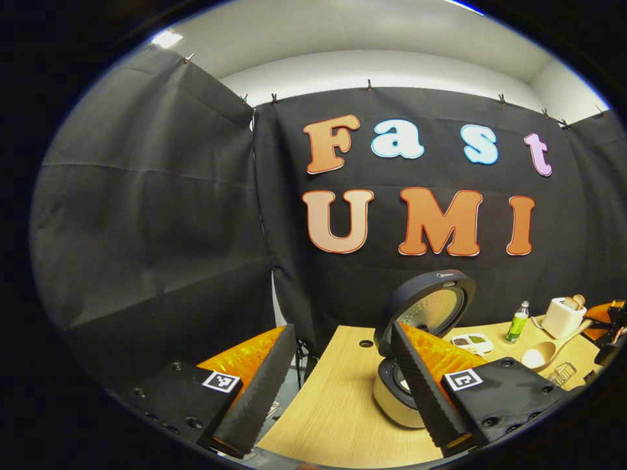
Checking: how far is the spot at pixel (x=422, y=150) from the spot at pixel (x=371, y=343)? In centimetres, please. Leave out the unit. 92.3
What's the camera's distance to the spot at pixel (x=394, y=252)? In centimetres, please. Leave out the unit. 79.6
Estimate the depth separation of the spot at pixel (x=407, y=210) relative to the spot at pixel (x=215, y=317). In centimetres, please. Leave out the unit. 11.8
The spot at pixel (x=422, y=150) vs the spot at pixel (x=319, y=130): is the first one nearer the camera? Yep
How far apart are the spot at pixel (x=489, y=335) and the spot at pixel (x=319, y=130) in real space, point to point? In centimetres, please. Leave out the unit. 128.8
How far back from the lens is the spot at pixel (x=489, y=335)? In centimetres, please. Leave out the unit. 50.6
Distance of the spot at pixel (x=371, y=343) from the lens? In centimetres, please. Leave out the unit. 69.3
